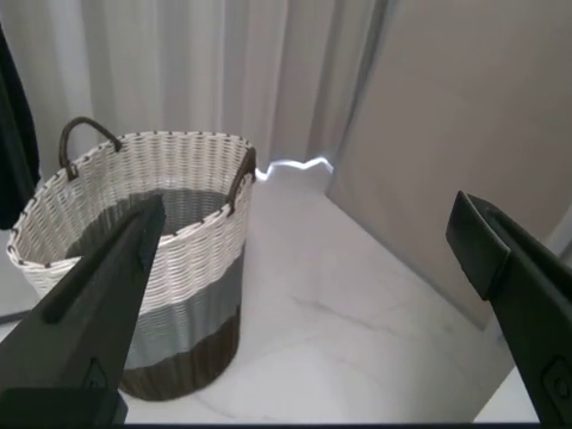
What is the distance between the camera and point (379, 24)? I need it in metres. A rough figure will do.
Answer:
1.47 metres.
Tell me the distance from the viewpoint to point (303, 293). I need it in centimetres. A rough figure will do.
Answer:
112 centimetres.
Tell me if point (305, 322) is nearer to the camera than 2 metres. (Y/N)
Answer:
Y.
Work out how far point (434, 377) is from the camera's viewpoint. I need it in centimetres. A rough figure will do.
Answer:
95 centimetres.
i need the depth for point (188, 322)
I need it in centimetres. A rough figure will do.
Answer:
66 centimetres.
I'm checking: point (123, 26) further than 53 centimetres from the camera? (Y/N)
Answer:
Y.
